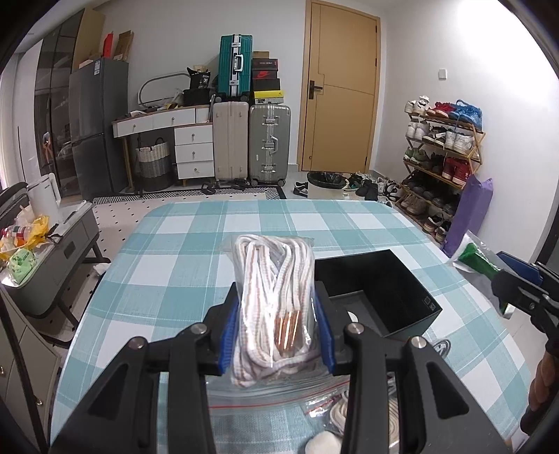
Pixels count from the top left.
### Measured from the camera, is pixel (170, 93) farther than pixel (335, 116)?
1. Yes 2. No
2.

### Pixel (276, 117) or pixel (304, 148), which one's closer?
1. pixel (304, 148) 2. pixel (276, 117)
2.

### Please tell me the depth of pixel (94, 214) as seen from the camera.
1. 90 cm 2. 136 cm
2.

### How far away does pixel (183, 318) sit from the point where this was shot?
1. 14 cm 2. 8 cm 3. 24 cm
3.

### the camera and pixel (197, 95) more than 300 cm apart?
1. Yes 2. No
2.

